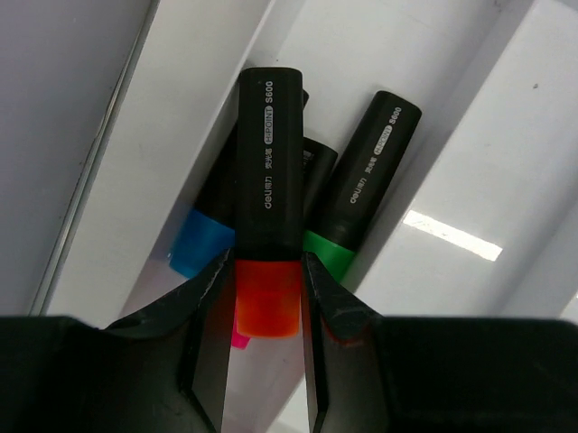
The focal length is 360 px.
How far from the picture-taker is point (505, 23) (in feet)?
0.528

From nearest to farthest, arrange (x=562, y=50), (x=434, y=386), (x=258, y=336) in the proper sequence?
(x=434, y=386), (x=258, y=336), (x=562, y=50)

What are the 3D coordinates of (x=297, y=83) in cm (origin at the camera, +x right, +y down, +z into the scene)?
(0.6, -5.1, 13.3)

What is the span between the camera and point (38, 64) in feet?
0.526

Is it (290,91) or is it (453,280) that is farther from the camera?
(453,280)

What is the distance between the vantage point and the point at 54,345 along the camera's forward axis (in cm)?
3.9

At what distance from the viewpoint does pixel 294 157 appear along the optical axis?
5.08 inches

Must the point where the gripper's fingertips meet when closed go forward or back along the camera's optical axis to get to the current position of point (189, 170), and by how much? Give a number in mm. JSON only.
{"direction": "forward", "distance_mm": 19}

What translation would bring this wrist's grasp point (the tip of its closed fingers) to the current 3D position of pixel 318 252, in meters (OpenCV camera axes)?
(0.022, -0.002, 0.015)

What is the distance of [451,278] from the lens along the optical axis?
0.174 m

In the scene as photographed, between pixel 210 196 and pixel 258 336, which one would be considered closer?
pixel 258 336

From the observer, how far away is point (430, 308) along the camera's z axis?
0.176m

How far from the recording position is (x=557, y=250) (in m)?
0.169

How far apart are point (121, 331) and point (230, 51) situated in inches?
5.53

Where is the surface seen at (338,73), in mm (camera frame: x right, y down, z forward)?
(27, -70, 170)

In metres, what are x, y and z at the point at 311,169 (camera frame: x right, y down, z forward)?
(0.013, -0.023, 0.161)

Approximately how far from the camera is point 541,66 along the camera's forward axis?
0.162m

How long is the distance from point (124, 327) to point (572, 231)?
0.196 m

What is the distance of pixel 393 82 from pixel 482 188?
0.218ft

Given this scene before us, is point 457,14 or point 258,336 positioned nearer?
point 258,336

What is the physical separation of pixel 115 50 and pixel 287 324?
169 mm

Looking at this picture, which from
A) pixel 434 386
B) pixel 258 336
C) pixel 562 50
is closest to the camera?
pixel 434 386

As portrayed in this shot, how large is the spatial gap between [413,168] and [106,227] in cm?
16.0

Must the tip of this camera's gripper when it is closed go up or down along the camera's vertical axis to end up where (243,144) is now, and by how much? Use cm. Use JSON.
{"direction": "up", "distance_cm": 4.5}

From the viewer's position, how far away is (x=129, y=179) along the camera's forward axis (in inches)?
7.16

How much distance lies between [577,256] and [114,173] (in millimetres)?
233

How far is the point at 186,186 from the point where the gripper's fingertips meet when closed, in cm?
5.3
